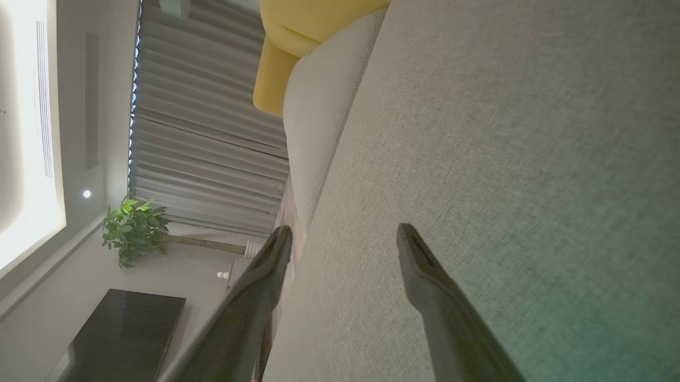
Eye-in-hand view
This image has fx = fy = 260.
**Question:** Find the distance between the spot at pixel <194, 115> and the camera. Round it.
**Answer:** 328 cm or so.

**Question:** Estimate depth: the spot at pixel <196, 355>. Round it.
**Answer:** Approximately 6 cm.

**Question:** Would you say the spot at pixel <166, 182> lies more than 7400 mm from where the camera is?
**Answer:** no

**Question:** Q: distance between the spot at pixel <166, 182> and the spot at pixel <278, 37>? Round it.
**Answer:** ~285 cm

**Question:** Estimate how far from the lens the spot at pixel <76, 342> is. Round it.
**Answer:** I'd say 203 cm.

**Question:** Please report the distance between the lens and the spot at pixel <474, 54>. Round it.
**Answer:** I'd say 15 cm.

